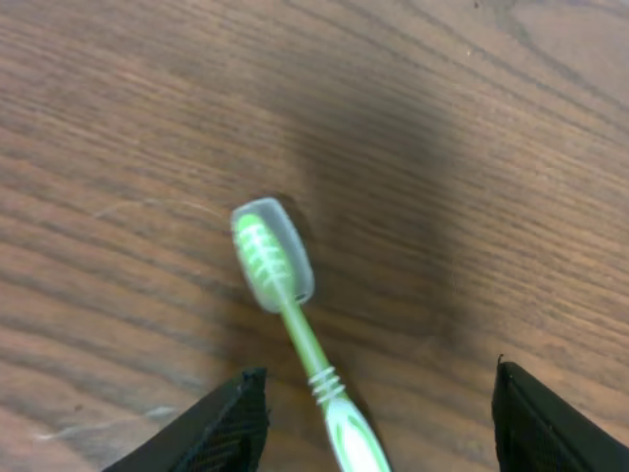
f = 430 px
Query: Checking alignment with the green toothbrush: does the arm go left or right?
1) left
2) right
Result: 1)
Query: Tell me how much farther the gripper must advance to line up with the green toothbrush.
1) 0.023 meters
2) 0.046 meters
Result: 2)
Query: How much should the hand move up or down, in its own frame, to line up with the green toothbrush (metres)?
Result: Up by 0.002 meters
